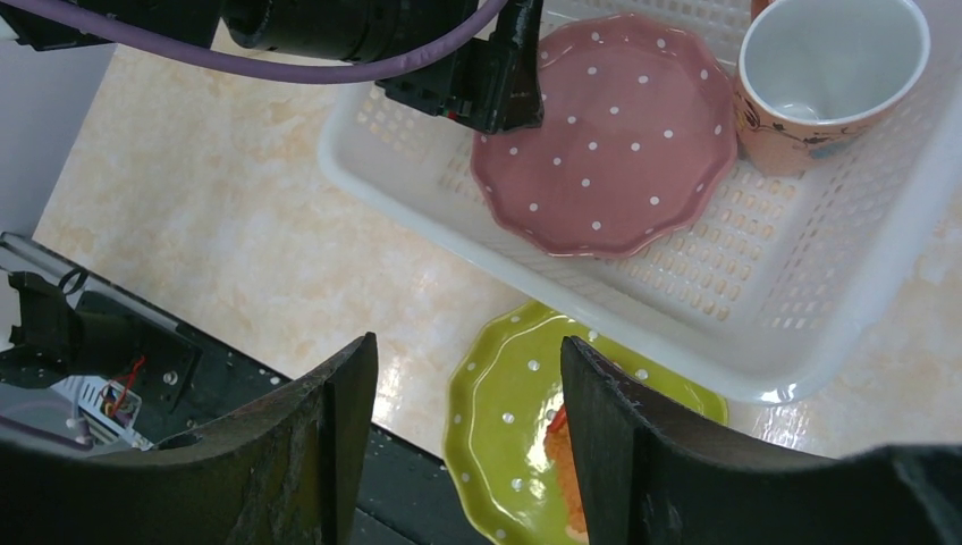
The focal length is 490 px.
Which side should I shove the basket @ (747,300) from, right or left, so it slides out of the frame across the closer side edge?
Left.
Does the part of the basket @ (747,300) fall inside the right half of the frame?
Yes.
